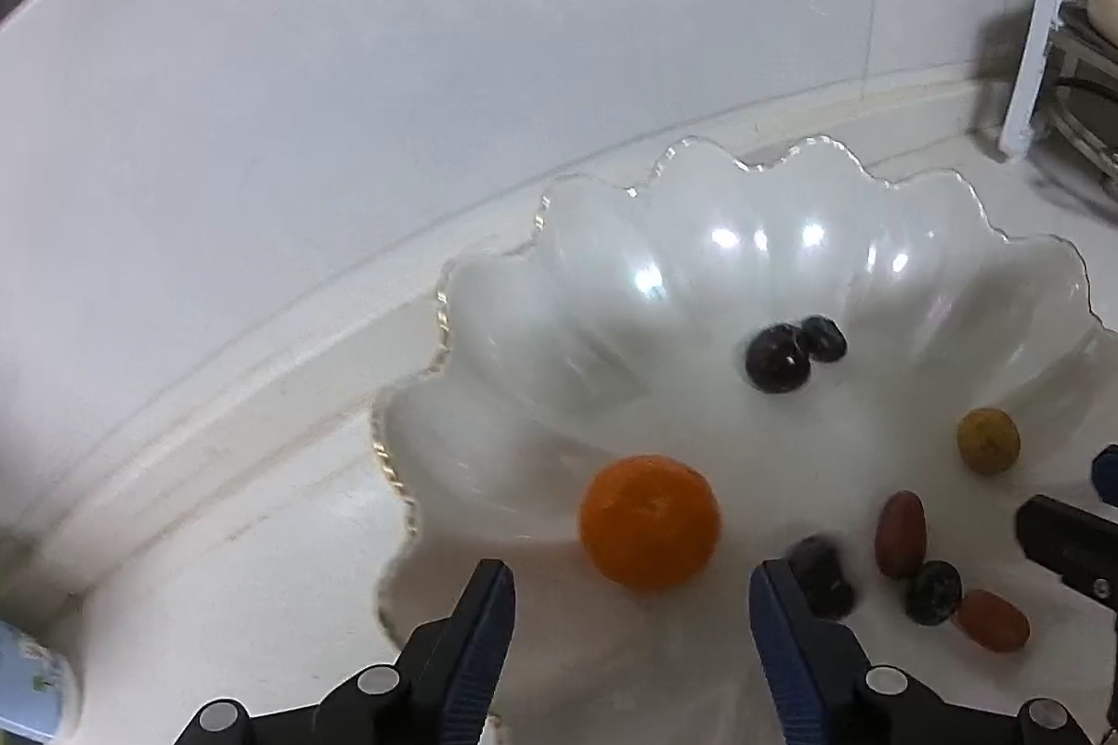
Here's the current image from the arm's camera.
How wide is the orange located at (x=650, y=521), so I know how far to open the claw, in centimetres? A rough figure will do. 5cm.
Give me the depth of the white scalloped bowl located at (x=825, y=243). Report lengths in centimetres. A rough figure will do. 24cm.
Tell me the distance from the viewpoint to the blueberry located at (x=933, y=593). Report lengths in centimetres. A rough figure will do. 16cm.
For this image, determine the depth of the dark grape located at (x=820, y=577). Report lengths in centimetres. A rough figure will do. 16cm.
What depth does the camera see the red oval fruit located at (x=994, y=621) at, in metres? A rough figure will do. 0.15m.
